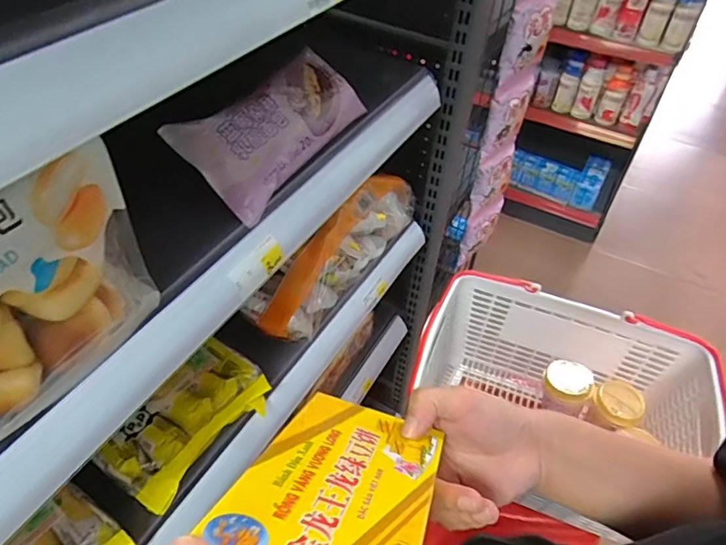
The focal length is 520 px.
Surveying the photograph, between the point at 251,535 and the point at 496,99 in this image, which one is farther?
the point at 496,99

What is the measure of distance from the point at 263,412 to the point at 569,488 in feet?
1.16

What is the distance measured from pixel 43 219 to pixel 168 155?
7.45 inches

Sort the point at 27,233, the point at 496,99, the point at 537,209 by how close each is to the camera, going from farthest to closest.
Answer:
the point at 537,209
the point at 496,99
the point at 27,233

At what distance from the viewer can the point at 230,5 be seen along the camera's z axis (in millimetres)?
309

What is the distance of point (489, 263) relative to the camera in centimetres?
205.5

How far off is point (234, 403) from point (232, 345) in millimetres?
71

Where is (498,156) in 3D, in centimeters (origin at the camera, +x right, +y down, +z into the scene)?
(24.8, -21.1, 94.6)

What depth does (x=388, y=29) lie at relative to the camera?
2.401 feet

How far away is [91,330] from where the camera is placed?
342 mm

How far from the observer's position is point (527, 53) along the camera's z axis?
0.80 meters

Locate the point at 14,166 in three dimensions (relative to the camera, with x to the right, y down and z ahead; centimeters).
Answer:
(-16.9, -5.1, 25.2)

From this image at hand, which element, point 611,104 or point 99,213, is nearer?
point 99,213

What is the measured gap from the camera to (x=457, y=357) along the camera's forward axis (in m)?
1.02

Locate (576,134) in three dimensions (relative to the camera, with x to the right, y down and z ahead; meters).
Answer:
(0.728, -0.471, 1.770)

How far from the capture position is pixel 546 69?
1665mm

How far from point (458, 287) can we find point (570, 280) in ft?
4.31

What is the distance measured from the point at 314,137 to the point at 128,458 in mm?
360

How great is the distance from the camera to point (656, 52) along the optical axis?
1.50m

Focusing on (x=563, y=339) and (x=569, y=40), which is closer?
(x=563, y=339)

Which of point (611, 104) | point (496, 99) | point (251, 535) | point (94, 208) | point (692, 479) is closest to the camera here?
point (251, 535)

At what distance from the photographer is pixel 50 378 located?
0.33m

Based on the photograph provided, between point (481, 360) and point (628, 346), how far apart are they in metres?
0.26
